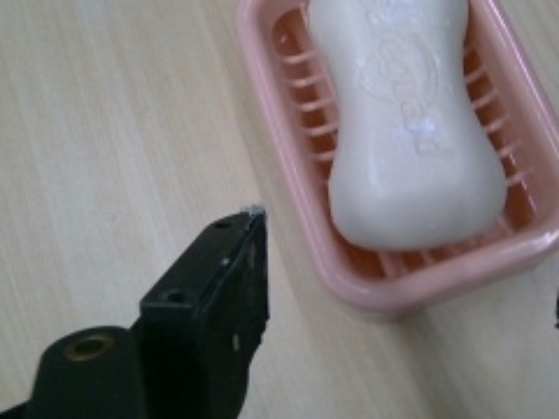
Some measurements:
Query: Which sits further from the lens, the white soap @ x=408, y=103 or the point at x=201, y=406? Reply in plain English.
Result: It would be the white soap @ x=408, y=103.
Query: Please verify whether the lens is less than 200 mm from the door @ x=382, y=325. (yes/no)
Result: I can't see the door here.
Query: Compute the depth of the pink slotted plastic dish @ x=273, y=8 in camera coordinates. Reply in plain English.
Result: 174 mm.
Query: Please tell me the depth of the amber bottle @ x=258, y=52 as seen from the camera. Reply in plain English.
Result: I don't see the amber bottle anywhere in the frame.
